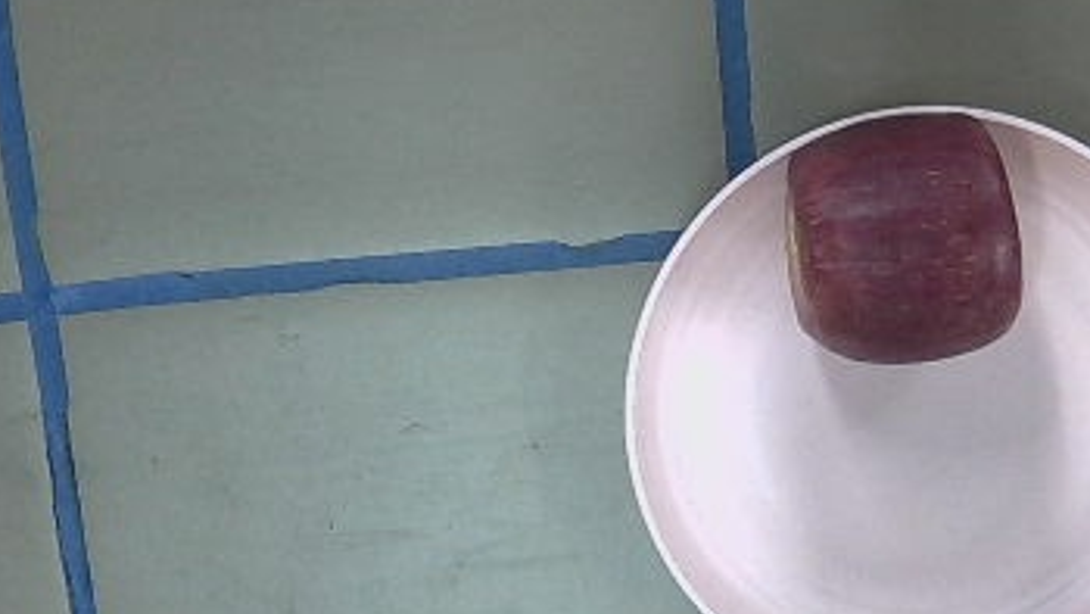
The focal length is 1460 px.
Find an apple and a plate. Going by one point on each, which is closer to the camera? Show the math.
Apple: pixel (898, 204), depth ≈ 41.1 cm
Plate: pixel (932, 534), depth ≈ 50.1 cm
Comparison: 41.1 < 50.1
Closer to the camera: apple
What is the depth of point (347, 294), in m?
0.49
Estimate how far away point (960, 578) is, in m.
0.50
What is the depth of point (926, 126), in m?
0.43
